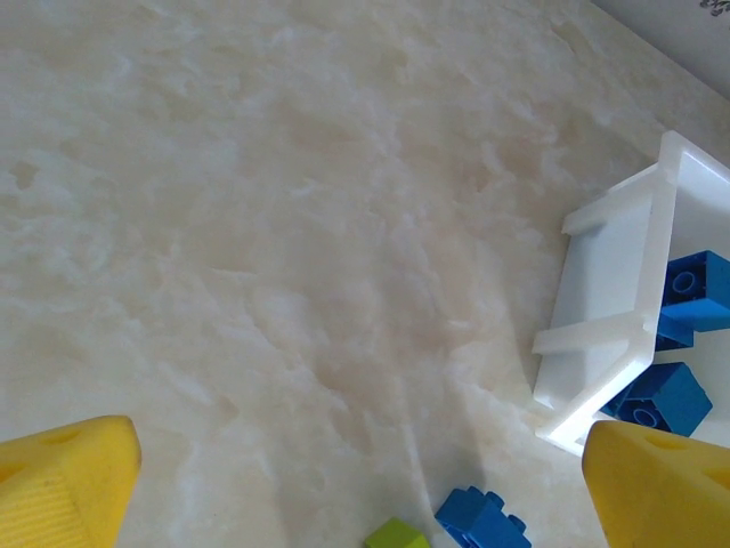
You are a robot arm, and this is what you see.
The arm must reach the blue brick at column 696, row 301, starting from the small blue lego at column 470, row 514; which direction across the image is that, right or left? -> right
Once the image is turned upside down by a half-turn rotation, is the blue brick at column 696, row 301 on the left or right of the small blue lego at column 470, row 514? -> left
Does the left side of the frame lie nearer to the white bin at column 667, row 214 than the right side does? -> no
